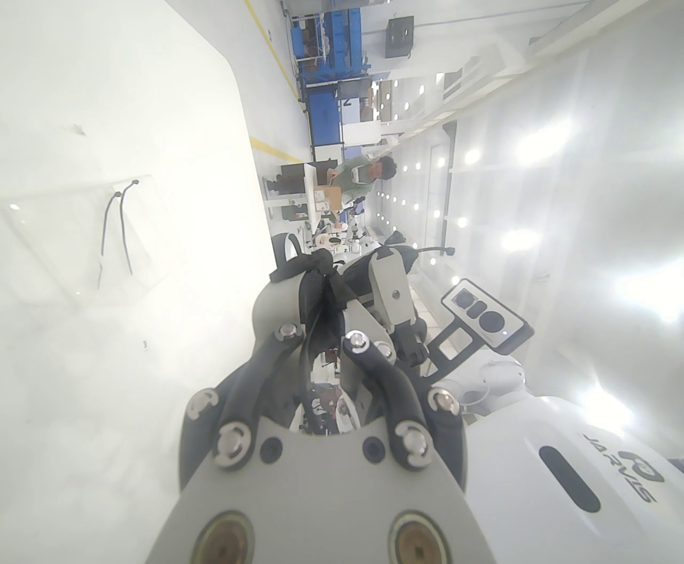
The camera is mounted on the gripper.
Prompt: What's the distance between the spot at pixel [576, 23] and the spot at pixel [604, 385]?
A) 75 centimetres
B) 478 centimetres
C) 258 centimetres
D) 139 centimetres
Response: B)

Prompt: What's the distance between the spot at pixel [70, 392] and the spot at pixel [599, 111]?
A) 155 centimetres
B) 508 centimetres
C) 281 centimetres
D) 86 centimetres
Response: B)

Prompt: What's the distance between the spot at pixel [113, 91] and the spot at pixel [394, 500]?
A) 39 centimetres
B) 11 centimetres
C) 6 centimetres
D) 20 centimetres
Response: A)

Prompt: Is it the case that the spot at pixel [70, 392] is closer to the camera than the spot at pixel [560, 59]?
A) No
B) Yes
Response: B)

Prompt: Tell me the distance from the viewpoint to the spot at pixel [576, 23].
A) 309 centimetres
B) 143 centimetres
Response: A)

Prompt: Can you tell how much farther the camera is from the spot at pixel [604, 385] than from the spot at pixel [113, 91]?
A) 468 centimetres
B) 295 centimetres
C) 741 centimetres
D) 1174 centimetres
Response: B)

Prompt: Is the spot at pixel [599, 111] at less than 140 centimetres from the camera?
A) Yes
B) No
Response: B)

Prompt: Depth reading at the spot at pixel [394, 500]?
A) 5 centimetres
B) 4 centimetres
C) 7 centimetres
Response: A)

